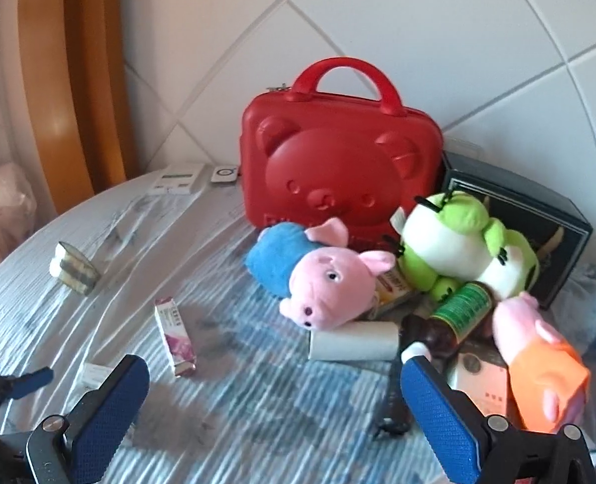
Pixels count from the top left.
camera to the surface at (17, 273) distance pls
around 405 mm
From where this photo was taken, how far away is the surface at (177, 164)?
around 758 mm
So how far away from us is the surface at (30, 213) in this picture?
around 934 mm
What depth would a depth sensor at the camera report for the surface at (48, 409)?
around 228 mm
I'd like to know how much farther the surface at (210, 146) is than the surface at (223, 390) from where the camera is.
around 449 mm
